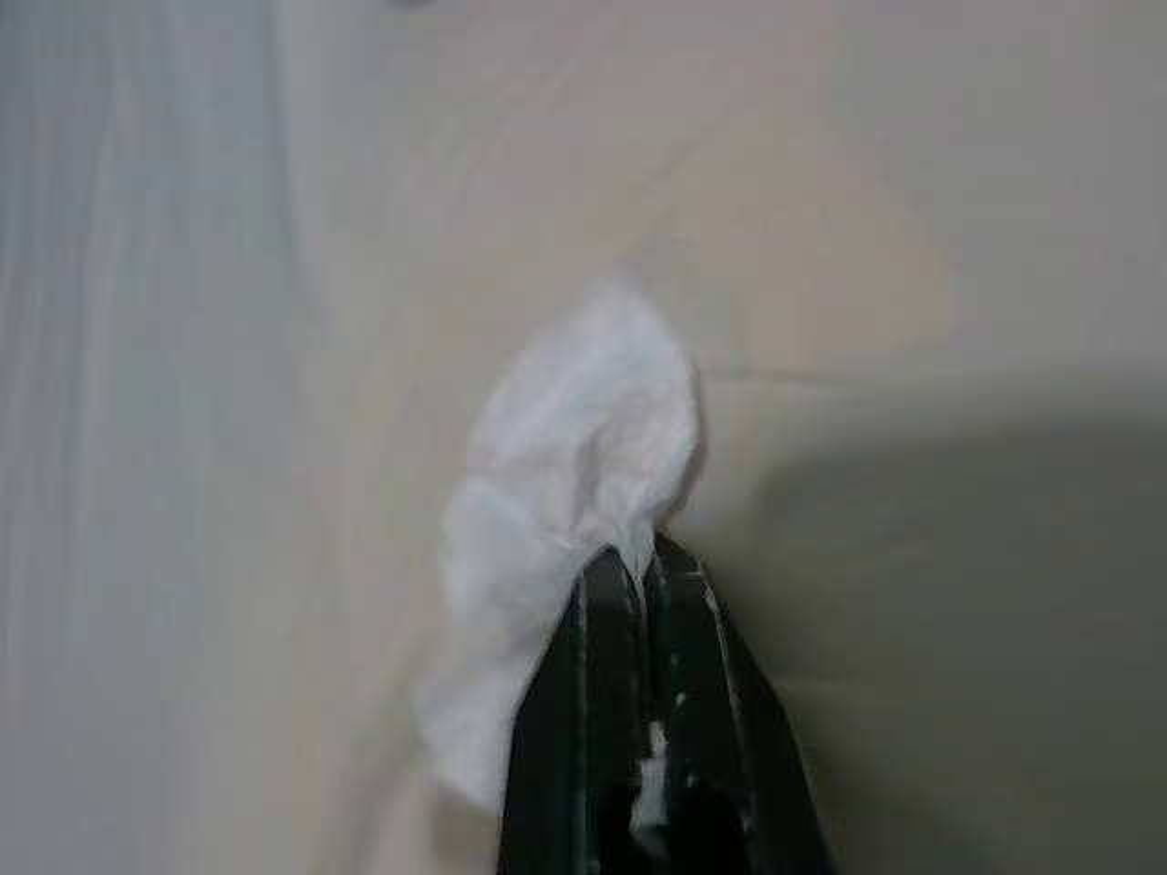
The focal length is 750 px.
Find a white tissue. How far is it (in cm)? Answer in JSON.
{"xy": [586, 436], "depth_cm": 10.5}
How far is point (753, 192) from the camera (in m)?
0.111
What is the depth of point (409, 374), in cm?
15.9
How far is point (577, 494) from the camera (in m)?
0.103
